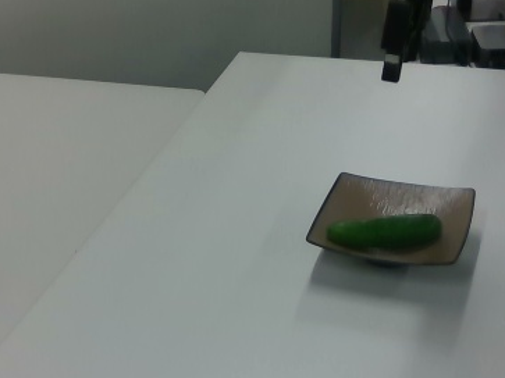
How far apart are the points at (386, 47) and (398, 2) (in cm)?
5.3
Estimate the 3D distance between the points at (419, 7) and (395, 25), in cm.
5.3
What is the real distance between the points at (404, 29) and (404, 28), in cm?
0.2
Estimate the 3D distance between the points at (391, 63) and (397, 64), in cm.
0.7
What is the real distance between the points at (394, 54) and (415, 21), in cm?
4.6
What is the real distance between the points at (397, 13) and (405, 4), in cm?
1.3
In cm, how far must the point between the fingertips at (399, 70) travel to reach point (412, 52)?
4.5
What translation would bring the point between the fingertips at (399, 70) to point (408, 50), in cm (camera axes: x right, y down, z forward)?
1.7, -3.2, 2.7
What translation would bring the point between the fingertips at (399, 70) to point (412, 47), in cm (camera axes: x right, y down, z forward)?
2.2, -3.5, 2.2
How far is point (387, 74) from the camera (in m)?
1.04
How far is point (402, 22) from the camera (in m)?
0.99
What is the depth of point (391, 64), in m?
1.03
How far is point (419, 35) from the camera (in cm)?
110.0
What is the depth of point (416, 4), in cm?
101.7
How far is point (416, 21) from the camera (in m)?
1.02
